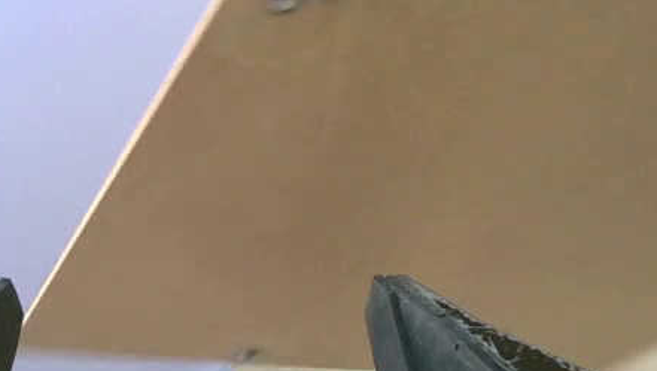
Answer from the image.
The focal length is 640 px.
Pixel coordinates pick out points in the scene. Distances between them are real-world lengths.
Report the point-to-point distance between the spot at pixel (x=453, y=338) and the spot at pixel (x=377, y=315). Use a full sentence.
In the real scene, the spot at pixel (x=453, y=338) and the spot at pixel (x=377, y=315) are separated by 1.8 in, point to point.
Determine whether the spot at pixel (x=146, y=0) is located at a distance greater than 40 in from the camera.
no
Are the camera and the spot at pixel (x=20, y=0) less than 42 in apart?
yes
